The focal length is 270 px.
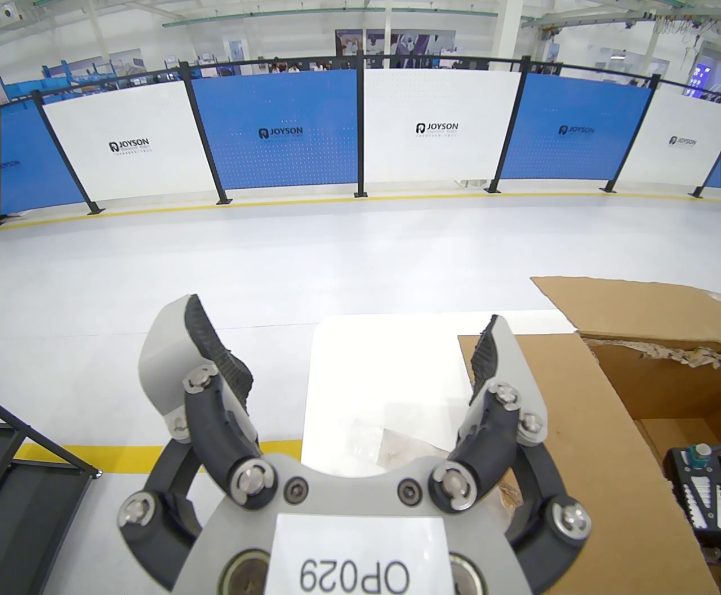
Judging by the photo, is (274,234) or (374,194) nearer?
(274,234)

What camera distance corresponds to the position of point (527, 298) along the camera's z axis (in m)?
1.541

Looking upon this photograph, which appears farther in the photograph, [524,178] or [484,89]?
[524,178]

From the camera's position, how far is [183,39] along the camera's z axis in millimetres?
4376

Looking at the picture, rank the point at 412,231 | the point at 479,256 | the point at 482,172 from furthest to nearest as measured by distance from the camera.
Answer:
the point at 482,172 > the point at 412,231 > the point at 479,256

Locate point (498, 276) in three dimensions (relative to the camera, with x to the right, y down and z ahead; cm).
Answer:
(94.7, -18.0, 170.2)

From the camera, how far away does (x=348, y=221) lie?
2.320 meters

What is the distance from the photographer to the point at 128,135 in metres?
2.308

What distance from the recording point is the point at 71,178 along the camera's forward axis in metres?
2.463

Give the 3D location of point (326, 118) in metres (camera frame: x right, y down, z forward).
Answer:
(-0.209, -1.679, 2.378)

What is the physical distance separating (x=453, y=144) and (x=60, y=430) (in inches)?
134.48

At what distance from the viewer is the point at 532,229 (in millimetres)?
2226

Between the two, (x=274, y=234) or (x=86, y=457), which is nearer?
(x=86, y=457)

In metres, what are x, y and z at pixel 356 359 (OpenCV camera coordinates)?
(0.010, 0.090, 0.438)

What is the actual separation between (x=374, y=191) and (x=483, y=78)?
134.6cm

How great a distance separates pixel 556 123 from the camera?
2481mm

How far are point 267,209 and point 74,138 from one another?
191.4cm

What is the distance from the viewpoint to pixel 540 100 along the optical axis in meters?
2.353

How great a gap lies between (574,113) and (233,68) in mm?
3170

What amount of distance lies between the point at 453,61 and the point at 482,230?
1.646m

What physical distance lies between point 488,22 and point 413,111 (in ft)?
14.714

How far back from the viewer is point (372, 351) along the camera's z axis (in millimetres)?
451

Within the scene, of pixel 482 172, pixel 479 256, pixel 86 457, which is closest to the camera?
pixel 86 457
